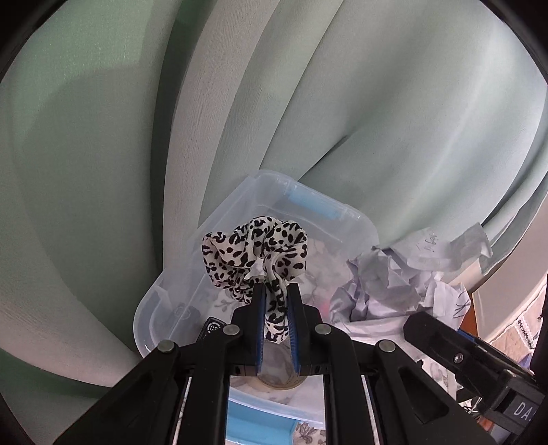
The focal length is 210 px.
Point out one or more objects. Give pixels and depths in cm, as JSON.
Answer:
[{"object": "black-and-white spotted scrunchie", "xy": [255, 255], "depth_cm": 13.0}, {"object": "open container", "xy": [356, 223], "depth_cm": 32.7}]

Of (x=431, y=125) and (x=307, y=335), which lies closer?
(x=307, y=335)

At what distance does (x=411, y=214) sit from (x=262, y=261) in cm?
38.4

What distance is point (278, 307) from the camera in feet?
0.39

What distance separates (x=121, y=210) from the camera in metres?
0.20

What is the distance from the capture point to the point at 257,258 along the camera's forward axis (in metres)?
0.13

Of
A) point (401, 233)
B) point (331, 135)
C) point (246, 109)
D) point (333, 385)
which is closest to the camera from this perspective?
point (333, 385)

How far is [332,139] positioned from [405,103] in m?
0.14

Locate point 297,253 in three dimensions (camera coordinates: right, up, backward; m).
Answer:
(0.015, -0.011, -0.127)

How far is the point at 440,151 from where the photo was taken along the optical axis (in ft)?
0.84

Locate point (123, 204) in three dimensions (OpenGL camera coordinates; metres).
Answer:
(-0.178, 0.036, -0.201)

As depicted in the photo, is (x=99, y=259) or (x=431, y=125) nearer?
(x=99, y=259)

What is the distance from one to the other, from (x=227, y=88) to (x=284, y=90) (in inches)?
4.49

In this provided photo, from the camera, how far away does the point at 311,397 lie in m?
0.23

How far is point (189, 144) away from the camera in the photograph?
0.15 m

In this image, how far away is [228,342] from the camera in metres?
0.07

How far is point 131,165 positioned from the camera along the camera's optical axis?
0.18 meters

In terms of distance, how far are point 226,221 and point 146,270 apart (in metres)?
0.19
